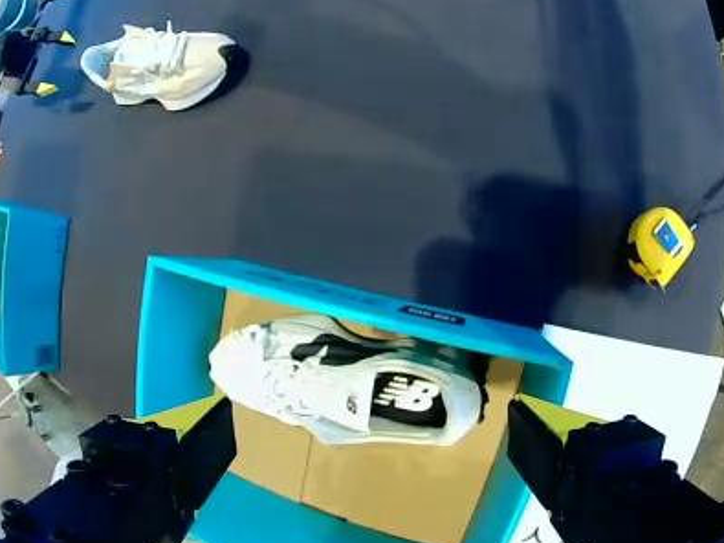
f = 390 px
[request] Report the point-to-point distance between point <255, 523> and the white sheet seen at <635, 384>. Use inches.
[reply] approx 18.0 inches
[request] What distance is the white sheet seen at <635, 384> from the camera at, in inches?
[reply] Its depth is about 13.2 inches.
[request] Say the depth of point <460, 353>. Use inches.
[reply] 14.0 inches, roughly.
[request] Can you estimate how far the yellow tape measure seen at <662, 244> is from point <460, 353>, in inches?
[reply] Roughly 8.9 inches in a straight line.
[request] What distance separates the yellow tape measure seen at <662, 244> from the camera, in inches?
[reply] Somewhere near 11.3 inches.
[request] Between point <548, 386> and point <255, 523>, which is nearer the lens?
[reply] Point <548, 386> is nearer.
